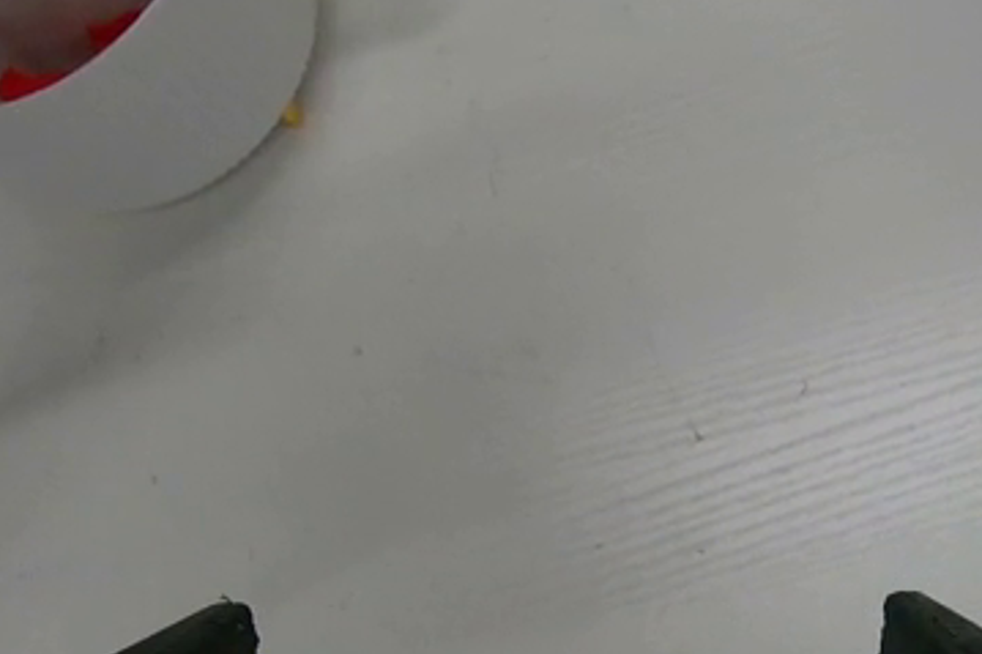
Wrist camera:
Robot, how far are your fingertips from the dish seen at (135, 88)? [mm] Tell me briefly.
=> approx 258 millimetres
